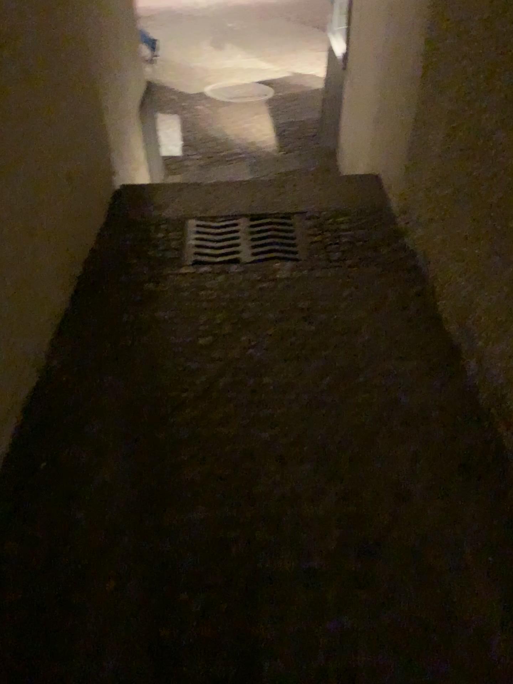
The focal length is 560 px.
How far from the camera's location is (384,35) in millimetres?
2453

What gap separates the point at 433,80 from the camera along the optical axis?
1.78 meters

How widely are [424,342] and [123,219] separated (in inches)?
58.2

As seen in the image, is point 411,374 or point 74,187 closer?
point 411,374

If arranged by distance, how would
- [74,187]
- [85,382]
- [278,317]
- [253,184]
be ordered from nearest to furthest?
[85,382] → [278,317] → [74,187] → [253,184]

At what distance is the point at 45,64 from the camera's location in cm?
195

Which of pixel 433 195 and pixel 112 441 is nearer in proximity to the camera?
pixel 112 441

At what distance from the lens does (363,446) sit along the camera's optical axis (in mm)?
1543

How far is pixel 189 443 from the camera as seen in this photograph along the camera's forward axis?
5.11 feet

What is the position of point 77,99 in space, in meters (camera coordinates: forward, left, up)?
(2.28, 0.72, 0.95)

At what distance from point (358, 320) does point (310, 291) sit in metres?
0.24

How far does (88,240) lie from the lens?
92.4 inches

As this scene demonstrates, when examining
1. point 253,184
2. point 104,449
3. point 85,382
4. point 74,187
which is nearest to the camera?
point 104,449

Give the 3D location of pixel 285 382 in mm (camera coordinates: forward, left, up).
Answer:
(1743, -94, -146)

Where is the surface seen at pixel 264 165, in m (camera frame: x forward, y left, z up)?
(4.25, -0.07, 1.27)

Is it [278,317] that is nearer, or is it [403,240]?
[278,317]

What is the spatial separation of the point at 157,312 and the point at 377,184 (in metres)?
1.29

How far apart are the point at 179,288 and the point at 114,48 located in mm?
1694

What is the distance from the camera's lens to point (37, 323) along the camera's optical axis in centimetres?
180

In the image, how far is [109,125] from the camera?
2.81 meters

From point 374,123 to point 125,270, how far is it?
4.53 ft

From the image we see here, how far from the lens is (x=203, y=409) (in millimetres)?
1659

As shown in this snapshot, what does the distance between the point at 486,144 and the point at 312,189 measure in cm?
137
